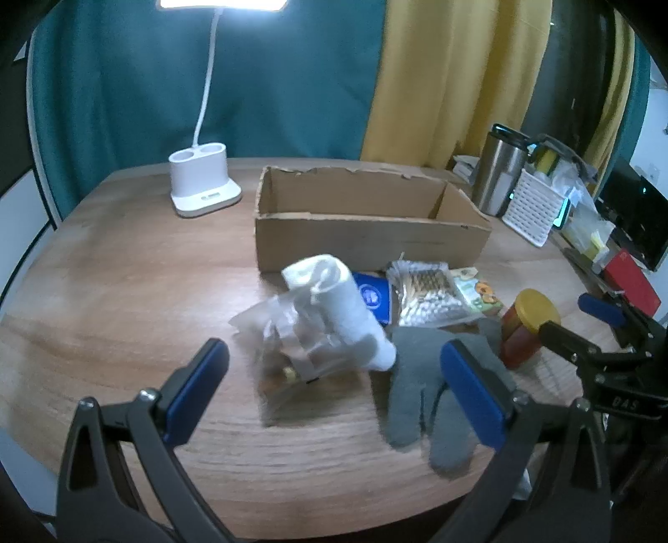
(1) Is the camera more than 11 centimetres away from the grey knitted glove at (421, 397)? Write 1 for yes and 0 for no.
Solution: 1
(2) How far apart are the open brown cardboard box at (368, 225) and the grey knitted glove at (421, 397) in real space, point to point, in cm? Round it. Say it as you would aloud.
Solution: fifteen centimetres
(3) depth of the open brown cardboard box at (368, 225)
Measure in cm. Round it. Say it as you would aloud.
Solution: twenty-two centimetres
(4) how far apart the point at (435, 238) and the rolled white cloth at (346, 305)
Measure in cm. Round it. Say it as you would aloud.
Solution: fourteen centimetres
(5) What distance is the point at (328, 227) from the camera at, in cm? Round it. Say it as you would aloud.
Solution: twenty-two centimetres
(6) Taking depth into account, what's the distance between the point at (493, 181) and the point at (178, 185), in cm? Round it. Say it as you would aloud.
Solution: fifty-two centimetres
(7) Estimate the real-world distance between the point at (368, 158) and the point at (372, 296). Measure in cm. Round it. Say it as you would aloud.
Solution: forty-two centimetres
